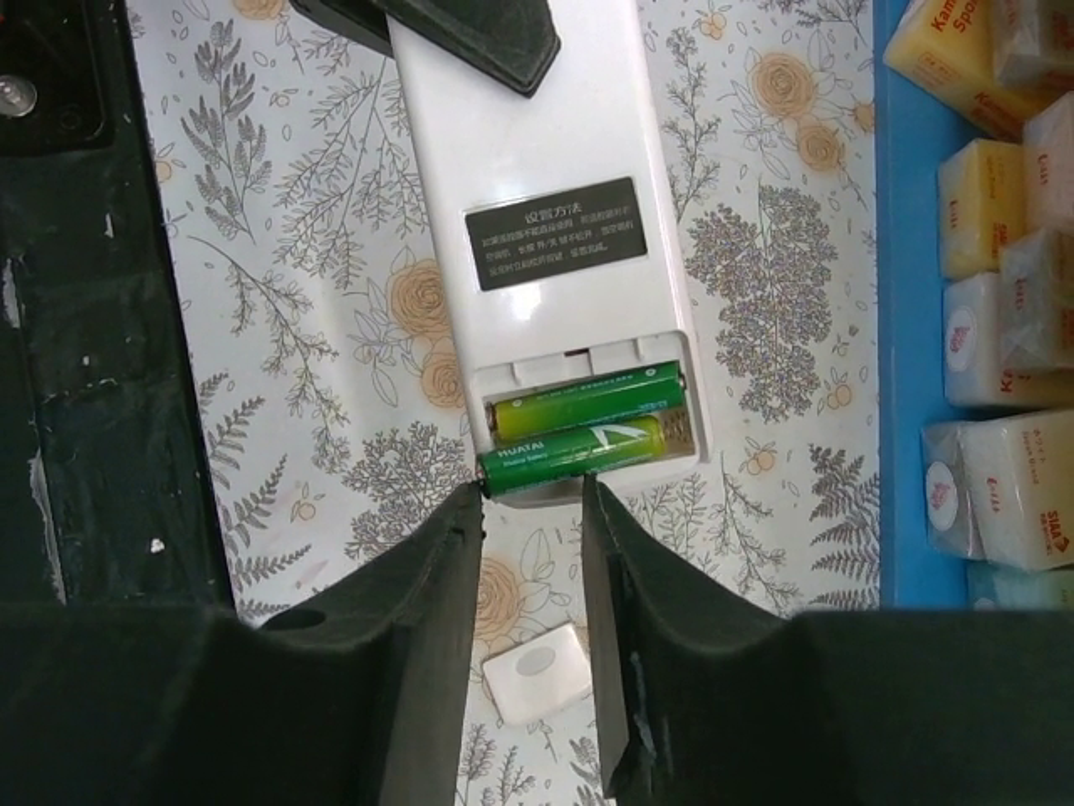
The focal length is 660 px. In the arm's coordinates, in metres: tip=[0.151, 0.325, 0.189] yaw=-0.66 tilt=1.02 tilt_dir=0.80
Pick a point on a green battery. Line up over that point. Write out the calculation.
Green battery: at (609, 398)
Spot straight below the gripper: (531, 495)
Gap right in the image: about 0.016 m
Gap up in the image: about 0.021 m
Image right, in the arm's axes = (cos(yaw), sin(yaw)) = (cos(-0.66), sin(-0.66)) = (0.790, -0.613)
Image up, in the arm's axes = (-sin(yaw), cos(yaw)) = (0.613, 0.790)
Move = gap right * image right + gap up * image up = 0.016 * (0.790, -0.613) + 0.021 * (0.613, 0.790) = (0.026, 0.007) m
New position = tip + move = (0.151, 0.325) + (0.026, 0.007) = (0.177, 0.332) m
Length of the move = sqrt(0.026^2 + 0.007^2) = 0.027 m
Lined up before moving (within 0.02 m)? 0.027 >= 0.02, so no
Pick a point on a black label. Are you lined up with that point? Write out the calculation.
Black label: at (534, 239)
Spot straight below the gripper: (531, 495)
Gap right in the image: about -0.002 m
Gap up in the image: about 0.054 m
Image right, in the arm's axes = (cos(yaw), sin(yaw)) = (cos(-0.66), sin(-0.66)) = (0.790, -0.613)
Image up, in the arm's axes = (-sin(yaw), cos(yaw)) = (0.613, 0.790)
Move = gap right * image right + gap up * image up = -0.002 * (0.790, -0.613) + 0.054 * (0.613, 0.790) = (0.032, 0.044) m
New position = tip + move = (0.151, 0.325) + (0.032, 0.044) = (0.183, 0.369) m
Length of the move = sqrt(0.032^2 + 0.044^2) = 0.054 m
Lined up (within 0.02 m)? 0.054 >= 0.02, so no
